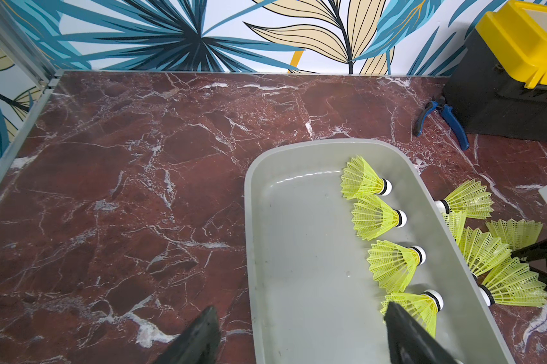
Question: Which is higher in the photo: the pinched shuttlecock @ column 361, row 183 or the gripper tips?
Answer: the pinched shuttlecock @ column 361, row 183

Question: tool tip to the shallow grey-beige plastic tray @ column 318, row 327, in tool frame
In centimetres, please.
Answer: right by 2 cm, down by 17 cm and forward by 11 cm

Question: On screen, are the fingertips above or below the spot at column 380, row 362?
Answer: above

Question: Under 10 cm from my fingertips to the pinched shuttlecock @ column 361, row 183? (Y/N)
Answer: N

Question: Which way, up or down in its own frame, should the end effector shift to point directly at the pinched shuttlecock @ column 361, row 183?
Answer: down

